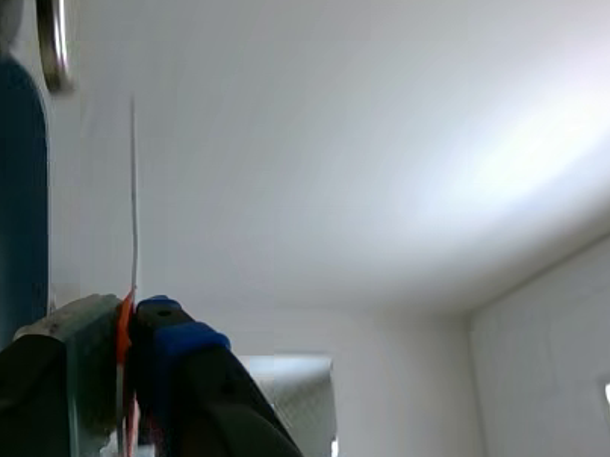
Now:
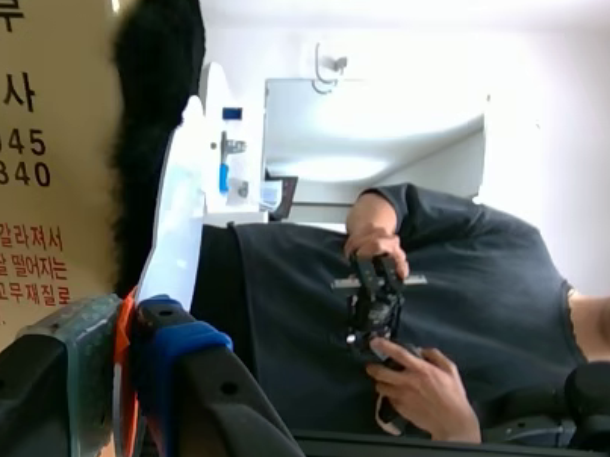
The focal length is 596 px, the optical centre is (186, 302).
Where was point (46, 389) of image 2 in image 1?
on the gripper
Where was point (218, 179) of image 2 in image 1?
hidden
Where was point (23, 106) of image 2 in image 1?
out of view
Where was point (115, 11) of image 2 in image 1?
out of view
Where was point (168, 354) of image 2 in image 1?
on the gripper
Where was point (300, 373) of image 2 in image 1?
out of view
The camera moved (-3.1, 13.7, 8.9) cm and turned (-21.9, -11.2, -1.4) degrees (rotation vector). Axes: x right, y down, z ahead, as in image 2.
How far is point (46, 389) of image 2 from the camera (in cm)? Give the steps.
In image 1: it moves with the camera, so can't triangulate
Estimated depth ≈ 8.5 cm
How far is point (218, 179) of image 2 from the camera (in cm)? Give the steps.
In image 1: hidden, so can't triangulate
Estimated depth ≈ 239.3 cm
